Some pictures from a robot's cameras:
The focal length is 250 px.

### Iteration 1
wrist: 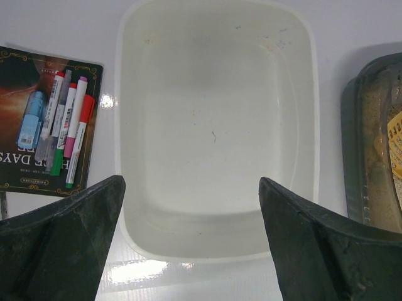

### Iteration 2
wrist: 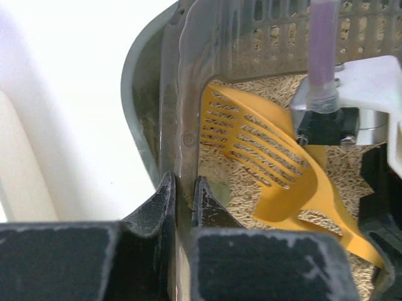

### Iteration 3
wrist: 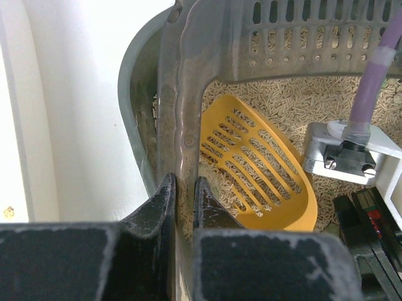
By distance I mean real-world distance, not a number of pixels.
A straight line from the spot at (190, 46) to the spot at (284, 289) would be 11.6 centimetres long.
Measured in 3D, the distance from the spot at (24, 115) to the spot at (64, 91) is 7.1 centimetres.
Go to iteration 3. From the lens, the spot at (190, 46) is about 12.2 centimetres away.
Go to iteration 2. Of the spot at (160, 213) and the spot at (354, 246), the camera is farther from the spot at (354, 246).
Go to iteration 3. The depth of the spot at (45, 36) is 21.9 centimetres.
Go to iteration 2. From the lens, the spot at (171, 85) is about 12.8 centimetres away.
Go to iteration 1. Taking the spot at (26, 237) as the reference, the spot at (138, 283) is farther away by 32.5 centimetres.
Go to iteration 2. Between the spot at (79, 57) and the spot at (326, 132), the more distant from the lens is the spot at (79, 57).
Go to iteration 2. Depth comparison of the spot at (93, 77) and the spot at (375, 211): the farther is the spot at (93, 77).
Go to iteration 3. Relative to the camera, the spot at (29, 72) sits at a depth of 18.9 centimetres.
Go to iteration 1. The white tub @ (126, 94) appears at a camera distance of 34.1 centimetres.
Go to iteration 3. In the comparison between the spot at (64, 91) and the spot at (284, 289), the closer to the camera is the spot at (284, 289).
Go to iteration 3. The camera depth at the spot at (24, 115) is 16.5 centimetres.
